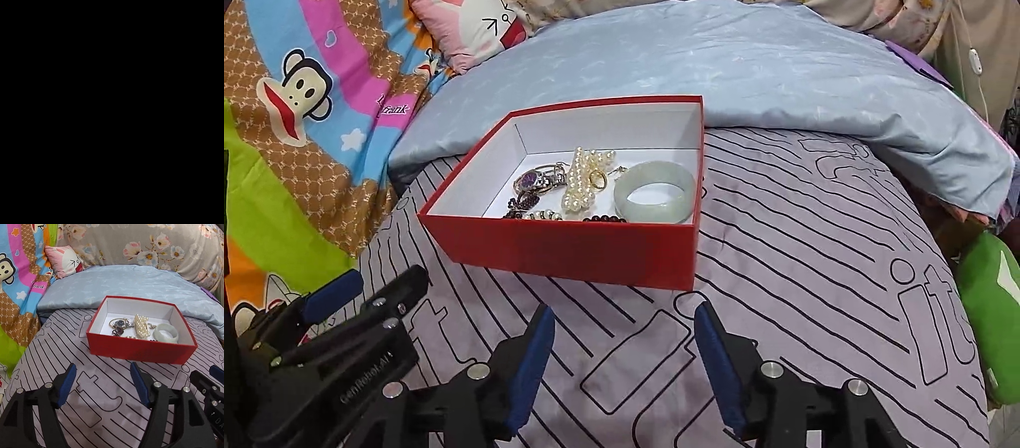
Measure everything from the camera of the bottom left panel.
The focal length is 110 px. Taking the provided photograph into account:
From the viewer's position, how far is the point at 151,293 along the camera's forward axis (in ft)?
1.311

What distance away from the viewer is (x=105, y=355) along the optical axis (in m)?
0.228

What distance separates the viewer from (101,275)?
0.650 m

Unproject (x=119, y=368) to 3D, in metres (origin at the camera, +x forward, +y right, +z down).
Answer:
(0.209, 0.015, 0.066)

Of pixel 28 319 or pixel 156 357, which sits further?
pixel 28 319

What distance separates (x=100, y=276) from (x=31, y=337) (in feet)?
1.854

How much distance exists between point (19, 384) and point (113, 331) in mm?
276

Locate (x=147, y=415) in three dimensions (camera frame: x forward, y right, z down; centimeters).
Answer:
(13.9, 6.6, 13.7)

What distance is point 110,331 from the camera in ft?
0.957

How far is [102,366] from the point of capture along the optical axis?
212 mm

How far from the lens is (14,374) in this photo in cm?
17.1

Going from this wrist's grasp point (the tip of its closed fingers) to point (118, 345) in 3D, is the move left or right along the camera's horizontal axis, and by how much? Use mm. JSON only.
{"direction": "right", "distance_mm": 24}

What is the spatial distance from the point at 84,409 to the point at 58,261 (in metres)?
0.948

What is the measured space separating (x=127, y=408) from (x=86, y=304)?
13.57 inches

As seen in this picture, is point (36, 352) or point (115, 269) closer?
point (36, 352)

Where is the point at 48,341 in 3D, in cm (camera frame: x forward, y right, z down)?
(25.9, -17.9, 1.5)

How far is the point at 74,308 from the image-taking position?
38.9 cm

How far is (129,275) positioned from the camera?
0.688 meters

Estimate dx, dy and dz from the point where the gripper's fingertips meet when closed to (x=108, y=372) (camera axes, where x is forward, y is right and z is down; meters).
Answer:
(0.071, 0.007, 0.038)

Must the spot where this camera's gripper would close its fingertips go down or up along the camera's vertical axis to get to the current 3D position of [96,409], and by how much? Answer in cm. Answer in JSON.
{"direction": "down", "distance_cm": 9.2}

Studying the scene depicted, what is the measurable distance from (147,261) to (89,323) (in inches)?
39.43

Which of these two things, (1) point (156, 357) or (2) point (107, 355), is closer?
(1) point (156, 357)

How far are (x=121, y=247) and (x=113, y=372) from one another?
1.082 metres

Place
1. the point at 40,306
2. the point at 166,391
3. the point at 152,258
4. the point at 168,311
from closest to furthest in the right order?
the point at 166,391 → the point at 168,311 → the point at 40,306 → the point at 152,258

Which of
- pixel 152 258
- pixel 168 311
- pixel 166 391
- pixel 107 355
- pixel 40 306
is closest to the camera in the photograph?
pixel 166 391

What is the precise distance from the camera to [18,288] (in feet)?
1.058

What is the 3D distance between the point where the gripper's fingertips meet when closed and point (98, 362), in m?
0.093
